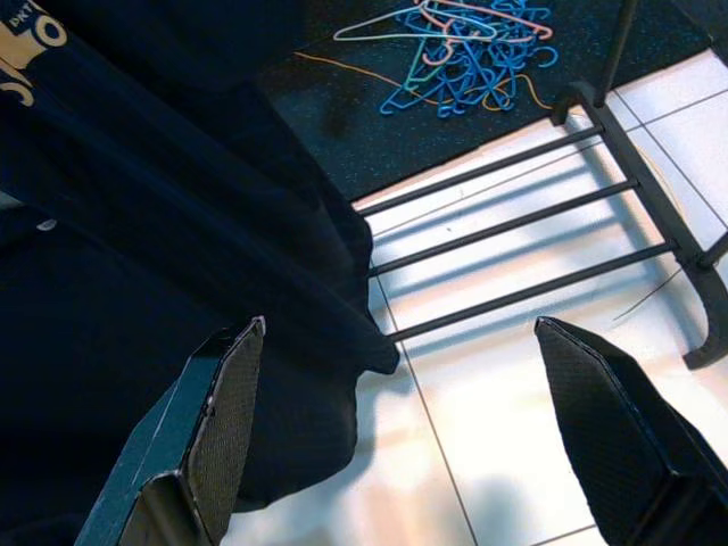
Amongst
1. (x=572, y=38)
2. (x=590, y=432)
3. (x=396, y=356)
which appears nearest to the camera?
(x=590, y=432)

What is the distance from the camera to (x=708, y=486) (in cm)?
6.5

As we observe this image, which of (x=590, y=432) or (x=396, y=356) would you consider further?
(x=396, y=356)

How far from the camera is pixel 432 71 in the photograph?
973 mm

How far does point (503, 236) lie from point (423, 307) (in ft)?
0.638

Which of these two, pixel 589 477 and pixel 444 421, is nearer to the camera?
pixel 589 477

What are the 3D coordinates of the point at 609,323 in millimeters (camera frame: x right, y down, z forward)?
(380, 95, 704)

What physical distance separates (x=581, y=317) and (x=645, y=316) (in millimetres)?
90

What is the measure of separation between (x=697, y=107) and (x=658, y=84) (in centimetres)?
8.2

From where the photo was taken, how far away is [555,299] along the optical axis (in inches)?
29.34

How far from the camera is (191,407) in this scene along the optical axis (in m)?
0.076

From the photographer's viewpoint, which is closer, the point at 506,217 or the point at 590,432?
the point at 590,432

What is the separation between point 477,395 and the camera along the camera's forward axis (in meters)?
0.714

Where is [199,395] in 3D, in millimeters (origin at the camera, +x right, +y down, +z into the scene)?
(-29, 23, 78)

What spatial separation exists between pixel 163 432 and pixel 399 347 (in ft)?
2.371

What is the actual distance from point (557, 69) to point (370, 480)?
0.848m

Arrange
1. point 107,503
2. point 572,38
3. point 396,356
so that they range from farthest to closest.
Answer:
point 572,38 > point 396,356 > point 107,503

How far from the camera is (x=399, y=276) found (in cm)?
82.6

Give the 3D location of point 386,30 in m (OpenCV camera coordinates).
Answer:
(0.047, -0.540, 1.048)

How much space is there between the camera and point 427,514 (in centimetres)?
65.9

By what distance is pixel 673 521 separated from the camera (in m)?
0.072

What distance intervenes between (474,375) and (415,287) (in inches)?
7.25

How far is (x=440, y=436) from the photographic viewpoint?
70.3cm
